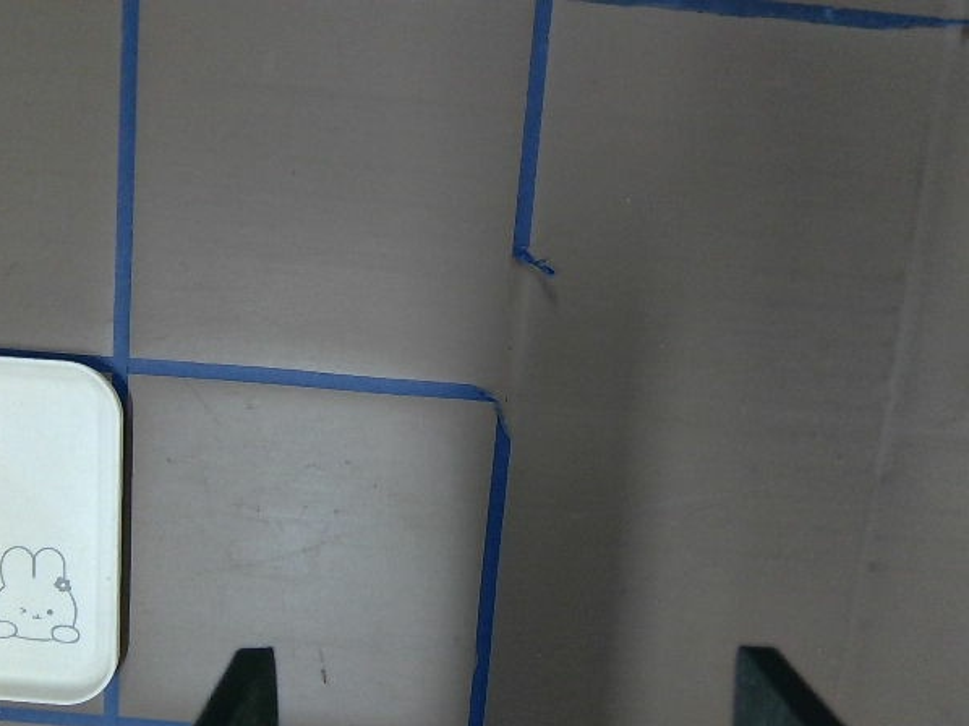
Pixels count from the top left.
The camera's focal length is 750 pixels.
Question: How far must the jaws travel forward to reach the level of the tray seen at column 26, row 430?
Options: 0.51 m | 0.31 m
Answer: 0.31 m

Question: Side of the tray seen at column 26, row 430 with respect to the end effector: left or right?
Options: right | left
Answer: left

